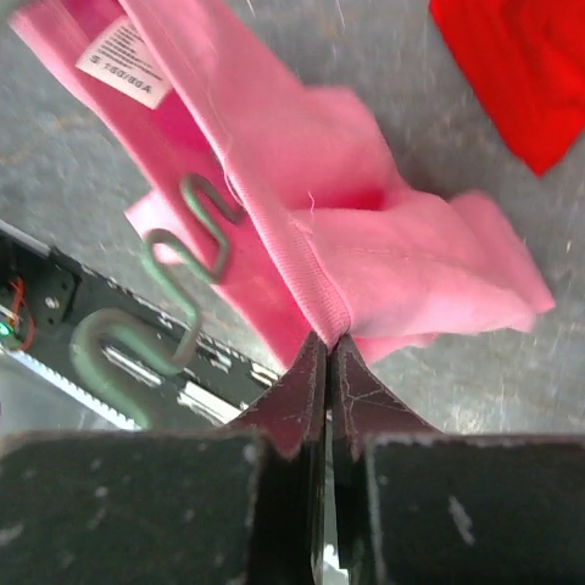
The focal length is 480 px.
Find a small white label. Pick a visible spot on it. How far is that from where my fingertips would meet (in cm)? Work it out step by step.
Where the fingertips would meet: pixel (330, 347), depth ≈ 14.9 cm
Small white label: pixel (118, 57), depth ≈ 16.8 cm
Forward = object depth - fingertip depth = 16.8 - 14.9 = 1.9 cm
Right of the fingertips ≈ -7.6 cm
Down from the fingertips ≈ -10.1 cm
Distance = sqrt(forward^2 + right^2 + down^2) = sqrt(1.9^2 + (-7.6)^2 + (-10.1)^2) = 12.8 cm
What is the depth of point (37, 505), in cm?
3.1
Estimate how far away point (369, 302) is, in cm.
14.4
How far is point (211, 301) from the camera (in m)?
0.449
